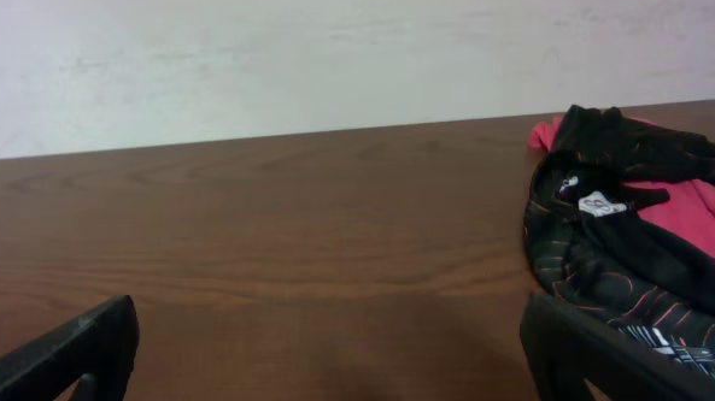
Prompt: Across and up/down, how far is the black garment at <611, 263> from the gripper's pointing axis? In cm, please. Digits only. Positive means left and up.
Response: -20.9, -10.1

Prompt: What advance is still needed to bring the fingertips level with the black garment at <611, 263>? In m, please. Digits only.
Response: 0.165

